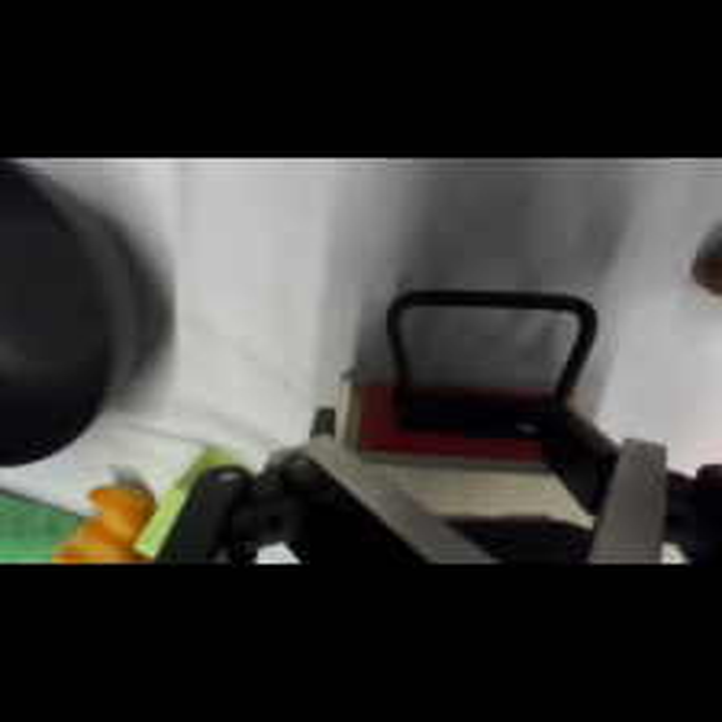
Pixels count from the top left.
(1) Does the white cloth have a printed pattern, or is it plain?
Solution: It looks plain, with just some creases and shadows across it.
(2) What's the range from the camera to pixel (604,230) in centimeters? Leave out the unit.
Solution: 21.8
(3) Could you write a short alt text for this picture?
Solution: A robot gripper hovers over a white cloth with various objects on it, seen from its wrist camera.
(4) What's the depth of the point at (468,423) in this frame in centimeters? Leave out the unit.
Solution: 19.5
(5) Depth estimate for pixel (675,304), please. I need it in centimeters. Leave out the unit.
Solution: 22.9
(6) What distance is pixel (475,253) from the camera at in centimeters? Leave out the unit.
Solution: 22.6
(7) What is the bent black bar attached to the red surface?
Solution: It looks like a handle.
